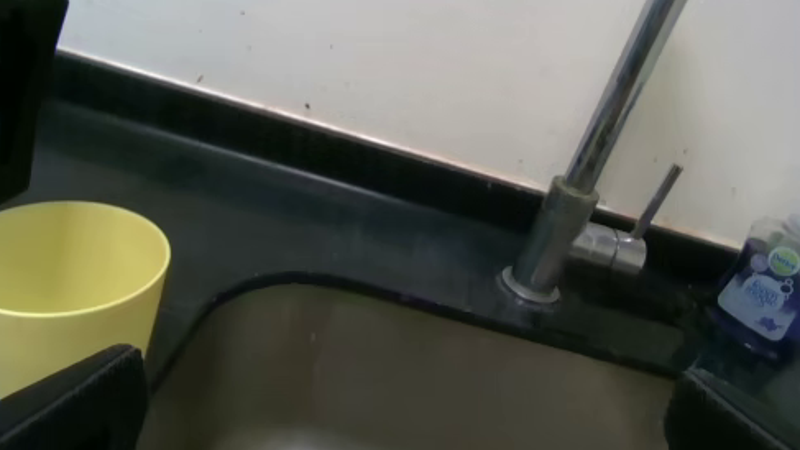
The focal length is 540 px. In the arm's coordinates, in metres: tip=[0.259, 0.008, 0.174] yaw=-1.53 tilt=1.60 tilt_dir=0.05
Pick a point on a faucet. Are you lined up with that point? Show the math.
Faucet: at (623, 94)
Going straight down, the gripper lands: below the image
Gap right in the image ≈ 0.150 m
Gap up in the image ≈ 0.304 m
Image right, in the arm's axes = (cos(yaw), sin(yaw)) = (cos(-1.53), sin(-1.53)) = (0.041, -0.999)
Image up, in the arm's axes = (-sin(yaw), cos(yaw)) = (0.999, 0.041)
Move = gap right × image right + gap up × image up = 0.150 × (0.041, -0.999) + 0.304 × (0.999, 0.041) = (0.310, -0.137) m
Target = tip + move = (0.259, 0.008) + (0.310, -0.137) = (0.569, -0.129) m
Distance to move = √(0.310² + (-0.137)²) = 0.339 m
Lined up (within 0.02 m)? 0.339 ≥ 0.02, so no
